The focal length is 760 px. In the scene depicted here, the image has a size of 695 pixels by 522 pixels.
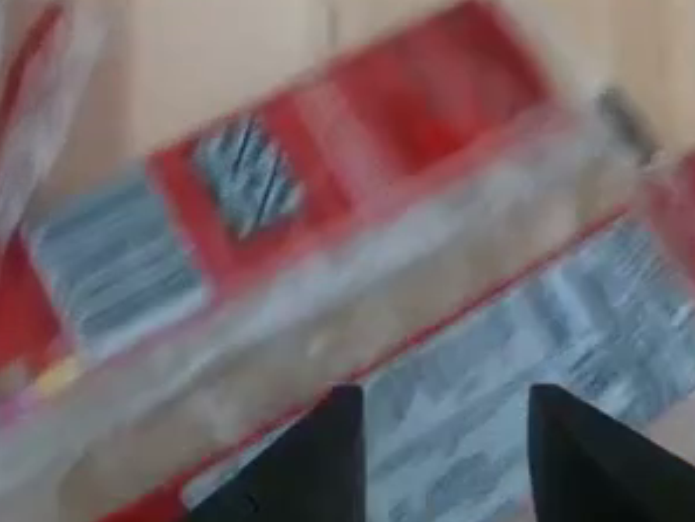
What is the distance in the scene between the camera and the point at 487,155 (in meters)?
0.173

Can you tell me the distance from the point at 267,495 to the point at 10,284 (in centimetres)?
11.6

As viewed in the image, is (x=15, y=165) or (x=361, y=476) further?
(x=15, y=165)

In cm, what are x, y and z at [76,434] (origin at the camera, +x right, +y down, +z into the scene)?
(-5.8, 3.7, 16.4)

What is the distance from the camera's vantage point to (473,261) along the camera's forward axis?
0.557 ft

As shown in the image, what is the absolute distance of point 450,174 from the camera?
0.171 metres

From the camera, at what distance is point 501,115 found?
17.7 centimetres

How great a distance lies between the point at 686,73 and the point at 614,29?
2.3 centimetres

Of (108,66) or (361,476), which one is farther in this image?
(108,66)

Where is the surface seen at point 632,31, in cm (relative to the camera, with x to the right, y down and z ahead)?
(7.5, -6.0, 19.6)

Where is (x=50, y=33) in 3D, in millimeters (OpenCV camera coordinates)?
(-68, -52, 177)

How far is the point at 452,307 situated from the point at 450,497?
4.1 cm

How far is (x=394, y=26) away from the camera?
187 mm

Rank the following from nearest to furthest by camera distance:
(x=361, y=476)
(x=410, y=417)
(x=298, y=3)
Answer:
(x=361, y=476) < (x=410, y=417) < (x=298, y=3)

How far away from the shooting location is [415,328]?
6.53 inches

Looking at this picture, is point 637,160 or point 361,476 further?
point 637,160

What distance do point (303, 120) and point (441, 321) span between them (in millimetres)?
55

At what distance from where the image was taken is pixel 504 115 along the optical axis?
0.177 metres

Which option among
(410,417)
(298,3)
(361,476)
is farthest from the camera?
(298,3)

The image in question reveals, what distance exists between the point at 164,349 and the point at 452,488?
0.228 ft

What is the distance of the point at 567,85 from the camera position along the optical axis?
7.48 inches

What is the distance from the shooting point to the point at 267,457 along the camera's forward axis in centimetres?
8.0
